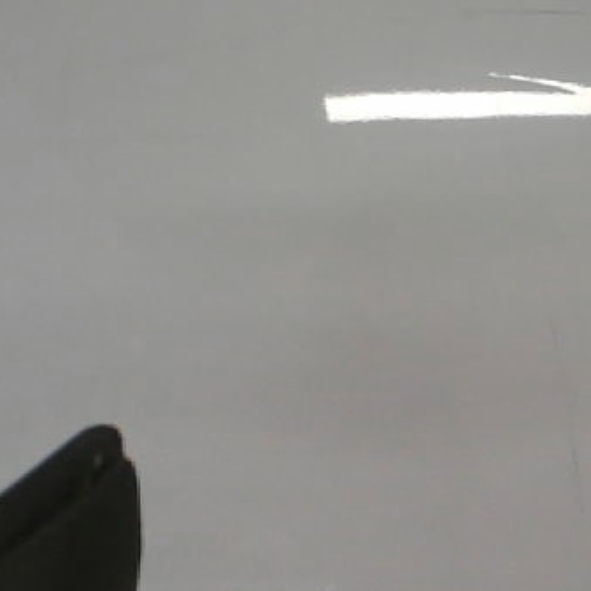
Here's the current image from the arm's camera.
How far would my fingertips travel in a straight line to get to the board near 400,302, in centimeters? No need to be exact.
about 26cm
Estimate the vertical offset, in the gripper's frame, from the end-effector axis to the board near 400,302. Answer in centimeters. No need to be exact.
down: 8cm
